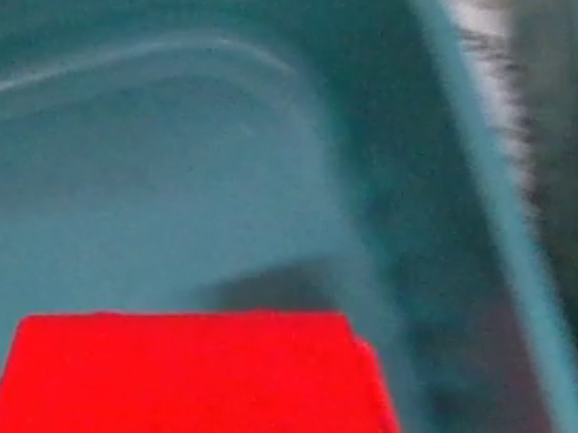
What depth does the camera see the red brick at (192, 410) at?
A) 260 mm
B) 524 mm
C) 129 mm
D) 64 mm
-> D)
What's the distance from my viewpoint to the point at (70, 310)?
A) 196 mm
B) 280 mm
C) 138 mm
-> A)
Depth-wise, the point at (322, 303) or the point at (179, 333): which comes first?
A) the point at (179, 333)
B) the point at (322, 303)
-> A)
Compared with the point at (419, 335), is the point at (238, 370) closer to the camera?
A) No
B) Yes
-> B)
I need the actual distance from the point at (179, 333) to the red brick at (192, 410), not the on-screen one.
-> 11 mm
Can you estimate how far the point at (419, 335) is from the point at (322, 303)?
A) 26 mm
B) 14 mm
-> A)
i need the depth for the point at (173, 354)
A) 102 mm
B) 49 mm
C) 147 mm
D) 71 mm
-> D)
For the log: distance between the point at (238, 370) and the point at (242, 341)?
-> 4 mm
